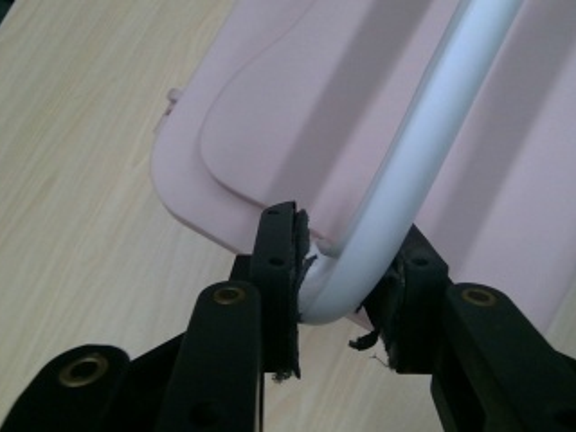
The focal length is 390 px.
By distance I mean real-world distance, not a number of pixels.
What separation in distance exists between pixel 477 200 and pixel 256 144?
3.00 inches

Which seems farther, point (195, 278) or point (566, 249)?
point (195, 278)

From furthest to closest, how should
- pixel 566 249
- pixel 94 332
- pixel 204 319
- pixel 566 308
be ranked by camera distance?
pixel 94 332
pixel 566 308
pixel 566 249
pixel 204 319

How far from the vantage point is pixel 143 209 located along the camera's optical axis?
30.1cm

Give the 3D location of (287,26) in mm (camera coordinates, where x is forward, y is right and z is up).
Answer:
(145, 0, 70)

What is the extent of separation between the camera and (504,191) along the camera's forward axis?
12.6cm

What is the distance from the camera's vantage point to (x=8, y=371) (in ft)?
0.983

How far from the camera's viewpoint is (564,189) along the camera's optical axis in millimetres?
123

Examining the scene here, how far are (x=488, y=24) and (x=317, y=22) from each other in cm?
8.4

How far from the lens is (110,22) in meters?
0.322

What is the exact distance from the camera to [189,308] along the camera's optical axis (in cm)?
28.8

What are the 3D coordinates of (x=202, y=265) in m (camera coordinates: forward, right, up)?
(0.291, -0.063, -0.037)

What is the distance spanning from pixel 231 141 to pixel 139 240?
0.192 m

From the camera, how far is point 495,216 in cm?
12.5

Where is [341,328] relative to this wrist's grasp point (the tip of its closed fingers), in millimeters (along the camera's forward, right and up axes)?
(160, 25, -71)

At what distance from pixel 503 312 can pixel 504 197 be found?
0.233 ft

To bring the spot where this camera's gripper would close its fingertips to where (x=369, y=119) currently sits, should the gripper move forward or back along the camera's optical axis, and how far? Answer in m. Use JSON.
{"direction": "forward", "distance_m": 0.019}

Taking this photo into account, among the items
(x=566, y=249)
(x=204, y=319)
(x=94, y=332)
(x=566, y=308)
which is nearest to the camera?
(x=204, y=319)

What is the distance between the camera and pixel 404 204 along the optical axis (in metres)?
0.073

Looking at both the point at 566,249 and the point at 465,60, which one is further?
the point at 566,249

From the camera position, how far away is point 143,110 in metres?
0.310

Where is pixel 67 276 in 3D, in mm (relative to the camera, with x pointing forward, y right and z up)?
(302, -169, -46)

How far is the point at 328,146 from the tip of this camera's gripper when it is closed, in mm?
36

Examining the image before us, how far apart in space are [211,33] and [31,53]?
15.4 centimetres

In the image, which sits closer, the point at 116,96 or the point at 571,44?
the point at 571,44

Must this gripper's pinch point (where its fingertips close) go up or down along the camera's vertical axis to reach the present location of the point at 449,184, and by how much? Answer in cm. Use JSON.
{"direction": "up", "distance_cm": 1.8}

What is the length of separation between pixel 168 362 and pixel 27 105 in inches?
13.37
